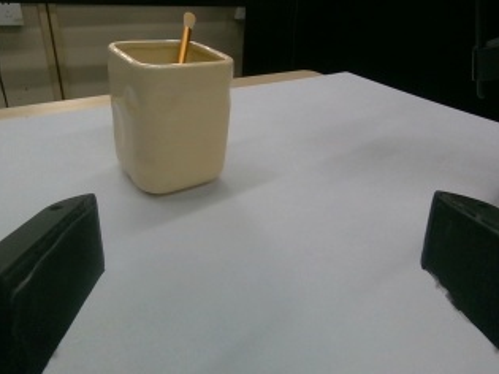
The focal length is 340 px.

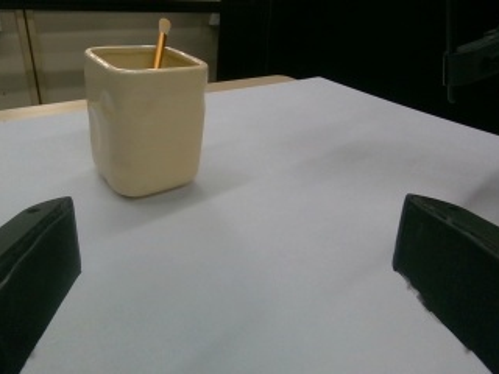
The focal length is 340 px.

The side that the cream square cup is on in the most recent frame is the left.
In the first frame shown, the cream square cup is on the left.
